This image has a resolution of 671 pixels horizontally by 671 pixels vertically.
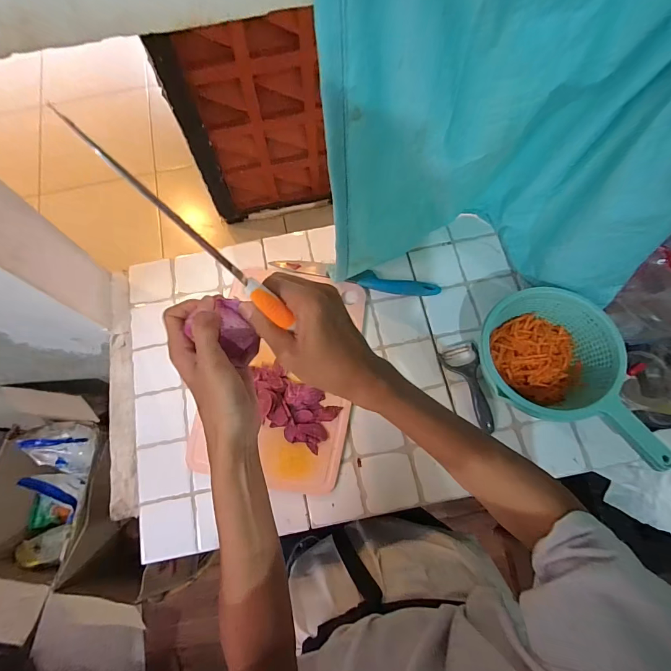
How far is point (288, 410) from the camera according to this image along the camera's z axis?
0.535m

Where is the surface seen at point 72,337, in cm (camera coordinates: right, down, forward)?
(-47.4, 0.8, 62.3)

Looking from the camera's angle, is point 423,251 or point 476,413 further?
point 423,251

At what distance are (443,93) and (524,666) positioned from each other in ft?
1.545

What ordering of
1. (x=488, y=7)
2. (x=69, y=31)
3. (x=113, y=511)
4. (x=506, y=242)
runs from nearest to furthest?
(x=69, y=31) < (x=488, y=7) < (x=113, y=511) < (x=506, y=242)

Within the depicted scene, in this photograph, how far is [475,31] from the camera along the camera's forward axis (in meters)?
0.292

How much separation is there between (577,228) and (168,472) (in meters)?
0.674

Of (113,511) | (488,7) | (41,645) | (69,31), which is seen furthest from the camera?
(41,645)

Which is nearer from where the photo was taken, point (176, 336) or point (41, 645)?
point (176, 336)

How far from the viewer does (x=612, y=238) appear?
458 millimetres

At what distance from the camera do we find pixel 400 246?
1.958 ft

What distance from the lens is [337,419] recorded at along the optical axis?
0.542m

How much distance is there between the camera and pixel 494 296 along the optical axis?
0.620 m

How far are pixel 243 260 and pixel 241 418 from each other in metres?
0.429

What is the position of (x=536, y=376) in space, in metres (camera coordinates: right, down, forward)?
(0.290, 0.063, 0.523)

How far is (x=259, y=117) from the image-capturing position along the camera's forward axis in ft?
4.571

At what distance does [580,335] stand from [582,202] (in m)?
0.190

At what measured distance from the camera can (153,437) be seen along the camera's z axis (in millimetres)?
542

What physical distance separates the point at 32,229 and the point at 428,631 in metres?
0.669

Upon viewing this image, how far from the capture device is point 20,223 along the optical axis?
450 millimetres

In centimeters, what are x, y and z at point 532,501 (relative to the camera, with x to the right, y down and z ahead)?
(17.3, 14.9, 30.8)

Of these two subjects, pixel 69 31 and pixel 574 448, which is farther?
pixel 574 448

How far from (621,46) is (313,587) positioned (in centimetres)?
67.3
